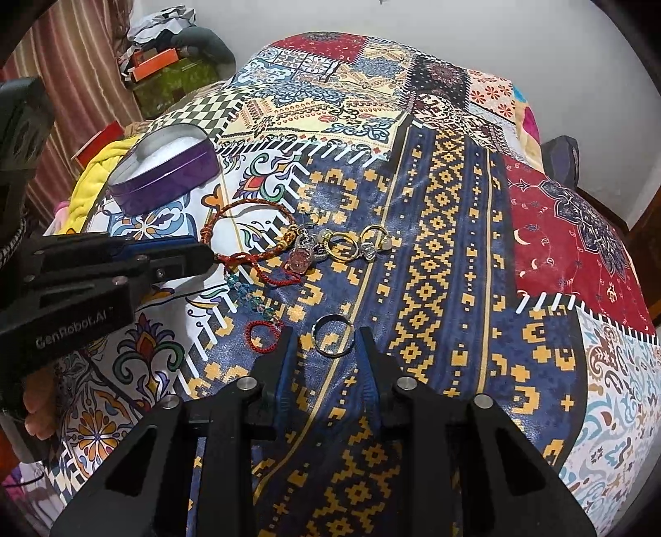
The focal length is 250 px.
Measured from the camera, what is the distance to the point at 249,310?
0.432 ft

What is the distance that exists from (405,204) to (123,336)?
198 mm

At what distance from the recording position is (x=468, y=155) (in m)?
0.158

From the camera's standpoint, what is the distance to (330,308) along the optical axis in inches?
5.29

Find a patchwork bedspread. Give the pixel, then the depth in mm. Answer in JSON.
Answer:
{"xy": [434, 231], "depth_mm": 154}

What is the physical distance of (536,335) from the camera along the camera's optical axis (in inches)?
3.21

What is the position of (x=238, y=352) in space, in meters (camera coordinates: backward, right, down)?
(-0.119, -0.042, 0.040)

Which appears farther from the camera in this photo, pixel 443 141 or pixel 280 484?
pixel 443 141

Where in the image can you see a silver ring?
(333, 333)

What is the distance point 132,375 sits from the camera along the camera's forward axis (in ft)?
0.348

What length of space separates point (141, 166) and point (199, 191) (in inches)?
3.32

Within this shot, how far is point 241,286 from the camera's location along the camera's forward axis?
13.9 centimetres

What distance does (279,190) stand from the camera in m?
0.176

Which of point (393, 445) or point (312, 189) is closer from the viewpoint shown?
point (393, 445)

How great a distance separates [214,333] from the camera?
124 mm

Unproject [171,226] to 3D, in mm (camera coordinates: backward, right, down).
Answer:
(-162, -111, -35)

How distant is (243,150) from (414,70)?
1.708ft

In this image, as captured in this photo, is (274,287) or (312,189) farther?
(312,189)

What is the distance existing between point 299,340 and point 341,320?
24mm
